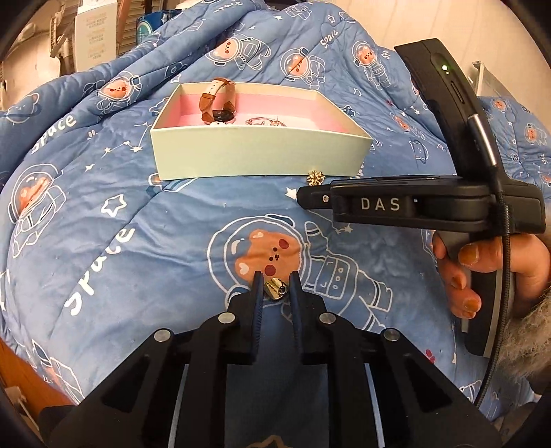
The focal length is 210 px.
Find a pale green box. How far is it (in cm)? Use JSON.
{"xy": [255, 155], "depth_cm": 16.8}
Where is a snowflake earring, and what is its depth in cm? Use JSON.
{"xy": [316, 178], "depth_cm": 19.4}
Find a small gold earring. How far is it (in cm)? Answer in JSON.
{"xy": [274, 288], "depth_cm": 11.9}
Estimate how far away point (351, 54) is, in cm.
35.1
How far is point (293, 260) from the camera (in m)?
0.137
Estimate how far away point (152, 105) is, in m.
0.244
